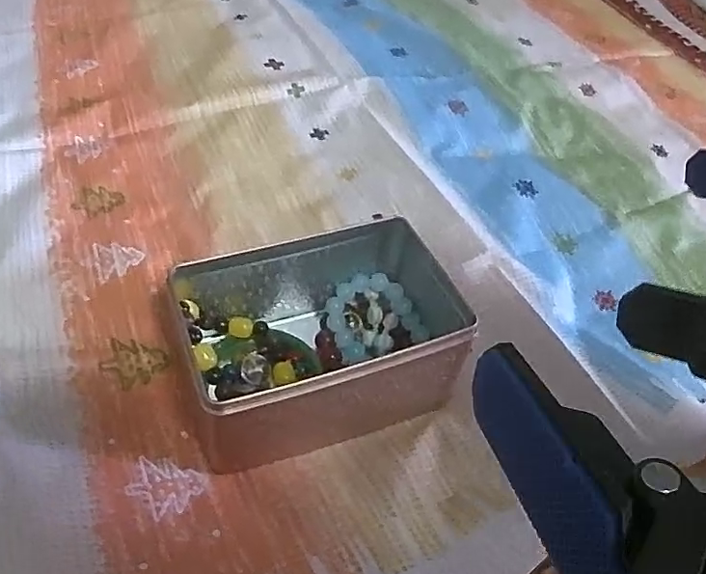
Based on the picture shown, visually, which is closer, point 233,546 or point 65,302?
point 233,546

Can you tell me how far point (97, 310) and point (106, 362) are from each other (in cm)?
4.0

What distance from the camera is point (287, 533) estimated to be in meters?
0.27

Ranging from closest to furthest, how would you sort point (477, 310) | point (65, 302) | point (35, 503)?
point (35, 503), point (65, 302), point (477, 310)

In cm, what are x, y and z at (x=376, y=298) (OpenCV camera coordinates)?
(1.5, 0.7, 36.9)

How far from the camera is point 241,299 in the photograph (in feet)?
1.11

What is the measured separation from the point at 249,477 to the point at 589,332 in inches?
9.61

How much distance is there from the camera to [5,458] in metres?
0.27

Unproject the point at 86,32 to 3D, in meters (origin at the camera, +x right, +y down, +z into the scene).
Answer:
(-0.286, -0.275, 0.554)

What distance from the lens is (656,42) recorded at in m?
0.74

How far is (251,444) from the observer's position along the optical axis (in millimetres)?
278

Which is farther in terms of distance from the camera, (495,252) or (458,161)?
(458,161)

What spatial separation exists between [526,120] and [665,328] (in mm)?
457

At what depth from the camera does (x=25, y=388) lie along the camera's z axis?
0.29 metres

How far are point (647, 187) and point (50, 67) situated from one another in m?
0.59

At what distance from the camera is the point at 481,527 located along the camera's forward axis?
0.910 ft

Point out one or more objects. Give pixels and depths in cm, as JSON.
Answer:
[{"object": "open metal tin", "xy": [426, 270], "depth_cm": 33.1}, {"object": "striped cloth", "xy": [127, 130], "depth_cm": 46.1}]

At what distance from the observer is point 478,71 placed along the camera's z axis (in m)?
0.59
